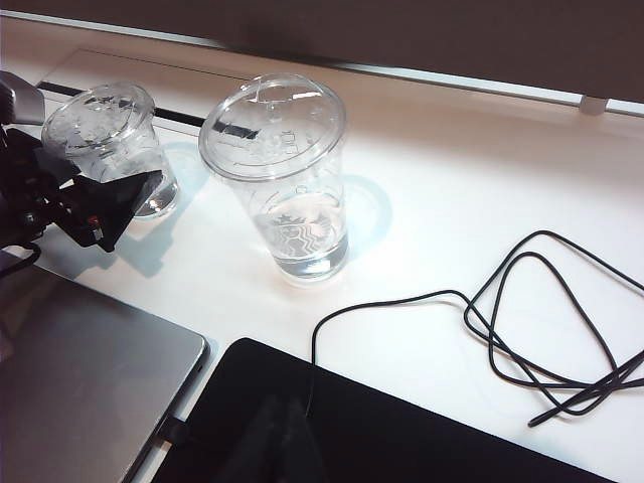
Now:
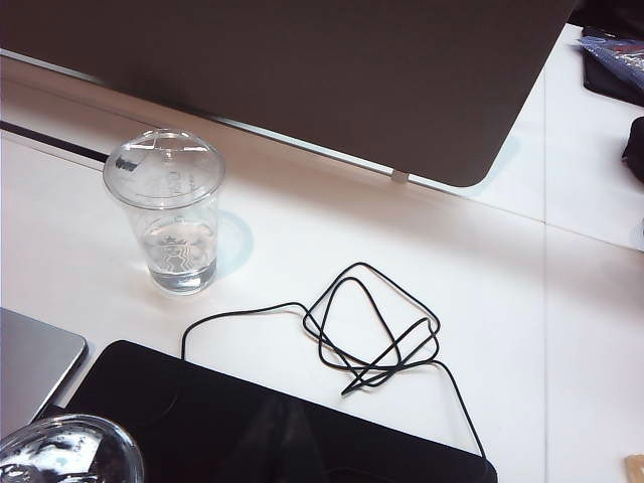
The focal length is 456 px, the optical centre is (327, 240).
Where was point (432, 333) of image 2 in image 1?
out of view
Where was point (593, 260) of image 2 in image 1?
out of view
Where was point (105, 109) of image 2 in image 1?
[225, 74]
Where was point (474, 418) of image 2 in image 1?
out of view
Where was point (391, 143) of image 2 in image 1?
[582, 57]
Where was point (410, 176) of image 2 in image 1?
[609, 103]
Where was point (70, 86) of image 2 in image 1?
[192, 55]
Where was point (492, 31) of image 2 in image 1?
out of view
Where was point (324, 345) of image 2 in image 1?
[497, 350]
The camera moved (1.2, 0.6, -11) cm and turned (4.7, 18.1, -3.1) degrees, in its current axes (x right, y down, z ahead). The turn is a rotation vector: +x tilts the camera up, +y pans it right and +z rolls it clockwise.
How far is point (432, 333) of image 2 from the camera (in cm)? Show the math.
Match in image 1: out of view, so can't triangulate
Depth by eye ~ 47.8 cm
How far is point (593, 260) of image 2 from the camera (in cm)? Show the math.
Match in image 1: out of view, so can't triangulate
Depth by eye ~ 58.0 cm
